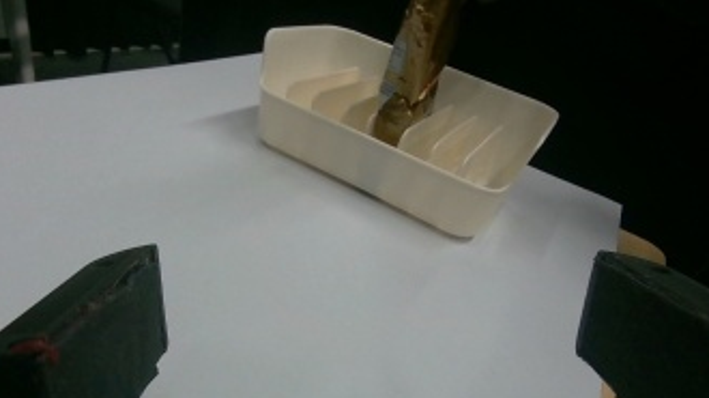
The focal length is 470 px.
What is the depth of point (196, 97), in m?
0.471
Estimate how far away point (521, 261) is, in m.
0.366
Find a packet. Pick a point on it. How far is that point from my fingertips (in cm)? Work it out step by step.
Where the fingertips would meet: at (368, 285), depth: about 11.4 cm
Packet: at (417, 61), depth: about 34.3 cm
Ahead = object depth - fingertip depth = 34.3 - 11.4 = 22.9 cm
Right of the fingertips: about 5.6 cm
Down from the fingertips: about -15.0 cm
Total distance = sqrt(ahead^2 + right^2 + down^2) = sqrt(22.9^2 + 5.6^2 + (-15.0)^2) = 27.9 cm
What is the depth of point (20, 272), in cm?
23.3
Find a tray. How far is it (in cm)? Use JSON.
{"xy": [411, 183], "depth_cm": 35.5}
